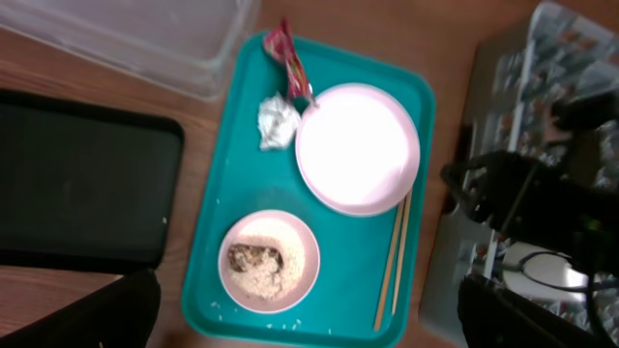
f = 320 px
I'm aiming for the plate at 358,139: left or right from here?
right

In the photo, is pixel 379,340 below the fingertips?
yes

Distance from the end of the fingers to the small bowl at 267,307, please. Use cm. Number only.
31.4

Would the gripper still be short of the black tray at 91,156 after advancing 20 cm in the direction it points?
yes

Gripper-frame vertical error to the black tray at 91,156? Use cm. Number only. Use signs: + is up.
-7.6

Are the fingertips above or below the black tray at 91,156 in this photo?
below

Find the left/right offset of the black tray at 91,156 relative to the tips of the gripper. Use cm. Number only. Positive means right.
-27.0

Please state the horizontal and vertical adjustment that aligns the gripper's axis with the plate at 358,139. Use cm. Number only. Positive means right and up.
7.0, -8.5

